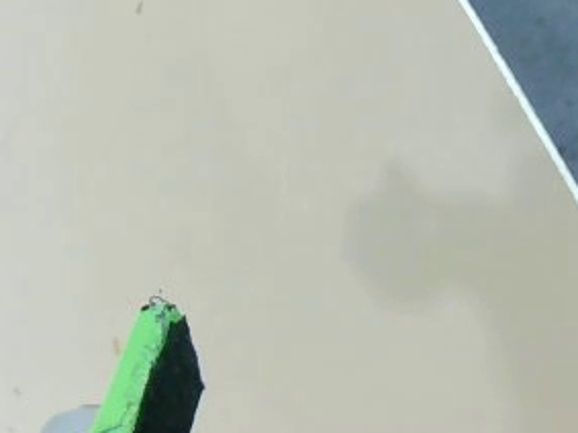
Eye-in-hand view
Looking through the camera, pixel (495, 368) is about 29.7 centimeters away.
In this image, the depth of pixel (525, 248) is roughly 29.4 centimeters.
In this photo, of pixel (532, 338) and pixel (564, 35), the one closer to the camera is pixel (532, 338).
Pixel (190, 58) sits 34.3 centimeters from the camera.
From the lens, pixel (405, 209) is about 31.0 centimeters away.
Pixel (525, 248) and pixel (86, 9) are 24.4 centimeters apart.
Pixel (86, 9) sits 36.3 centimeters from the camera.
